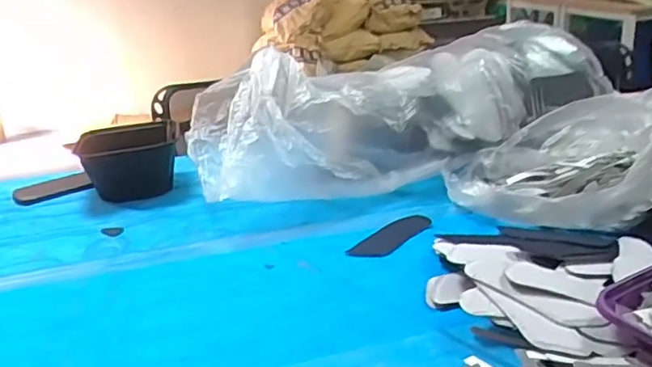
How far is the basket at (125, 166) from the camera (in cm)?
101.8
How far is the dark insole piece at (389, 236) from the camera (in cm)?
81.4
